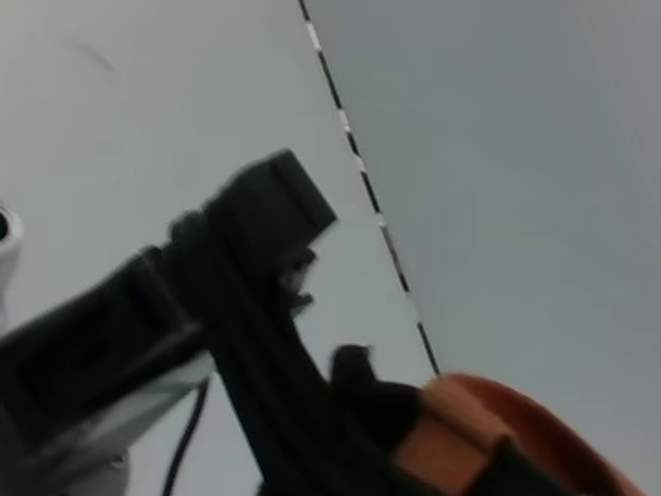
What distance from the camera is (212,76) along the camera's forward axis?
2.952ft

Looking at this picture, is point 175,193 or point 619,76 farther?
point 175,193

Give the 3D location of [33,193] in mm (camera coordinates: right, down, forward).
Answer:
(-223, -41, 840)

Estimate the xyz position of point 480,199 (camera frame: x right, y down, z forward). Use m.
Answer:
(0.111, -0.036, 0.829)

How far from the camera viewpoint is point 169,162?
0.885 meters

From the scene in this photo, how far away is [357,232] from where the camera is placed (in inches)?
37.84

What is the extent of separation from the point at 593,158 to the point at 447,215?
0.184 meters

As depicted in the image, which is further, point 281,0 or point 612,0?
point 281,0

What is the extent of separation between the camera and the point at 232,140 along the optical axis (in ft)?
2.981

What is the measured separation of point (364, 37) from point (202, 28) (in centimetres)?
13.0

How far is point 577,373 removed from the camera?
80.9 cm

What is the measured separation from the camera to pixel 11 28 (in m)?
0.831

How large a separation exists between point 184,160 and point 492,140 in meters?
0.252

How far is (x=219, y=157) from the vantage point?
904 millimetres

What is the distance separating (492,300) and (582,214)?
14.6cm

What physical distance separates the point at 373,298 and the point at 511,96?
0.892ft

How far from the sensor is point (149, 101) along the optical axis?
2.879ft

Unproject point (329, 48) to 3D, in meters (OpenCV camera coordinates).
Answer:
(-0.001, -0.166, 0.932)

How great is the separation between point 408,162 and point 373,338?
169 mm

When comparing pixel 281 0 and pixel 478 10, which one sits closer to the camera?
pixel 478 10

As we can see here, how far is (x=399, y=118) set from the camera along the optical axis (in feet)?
2.887
